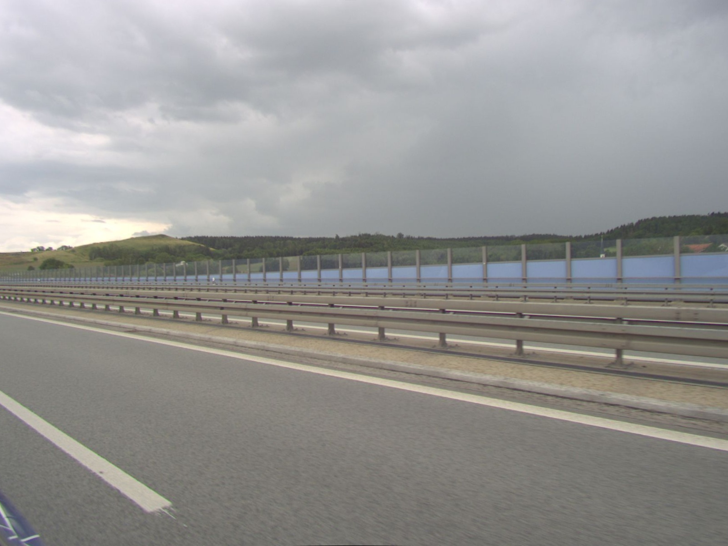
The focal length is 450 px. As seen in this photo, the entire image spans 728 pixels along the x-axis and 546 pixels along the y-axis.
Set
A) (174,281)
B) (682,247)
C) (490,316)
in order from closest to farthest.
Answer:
(490,316)
(682,247)
(174,281)

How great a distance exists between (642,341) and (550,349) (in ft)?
6.28

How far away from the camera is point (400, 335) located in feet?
32.9

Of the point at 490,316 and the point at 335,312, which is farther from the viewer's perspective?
the point at 335,312

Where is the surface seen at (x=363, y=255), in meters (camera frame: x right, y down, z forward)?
(-0.03, -1.04, 28.13)

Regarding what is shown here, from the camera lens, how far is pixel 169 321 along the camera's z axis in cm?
1309

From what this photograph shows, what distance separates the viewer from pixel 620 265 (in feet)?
63.1

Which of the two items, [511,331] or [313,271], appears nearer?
[511,331]

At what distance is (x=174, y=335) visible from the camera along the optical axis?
451 inches

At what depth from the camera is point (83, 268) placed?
193 feet

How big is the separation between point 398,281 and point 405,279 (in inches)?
20.6

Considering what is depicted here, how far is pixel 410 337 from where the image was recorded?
29.1ft

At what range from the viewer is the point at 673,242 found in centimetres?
1805

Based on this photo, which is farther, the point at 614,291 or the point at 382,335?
the point at 614,291

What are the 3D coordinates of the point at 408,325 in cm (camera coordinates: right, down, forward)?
(77, 87, 781)

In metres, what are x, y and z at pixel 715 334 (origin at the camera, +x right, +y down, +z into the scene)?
(3.99, 0.68, 5.25)

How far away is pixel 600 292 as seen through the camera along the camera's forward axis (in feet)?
60.5

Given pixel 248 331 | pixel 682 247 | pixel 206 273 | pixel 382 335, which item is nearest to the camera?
pixel 382 335

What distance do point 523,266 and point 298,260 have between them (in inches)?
626

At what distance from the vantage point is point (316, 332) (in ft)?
32.2

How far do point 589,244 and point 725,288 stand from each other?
5218 mm

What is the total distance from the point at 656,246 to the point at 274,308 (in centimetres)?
1609

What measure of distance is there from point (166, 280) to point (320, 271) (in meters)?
21.7
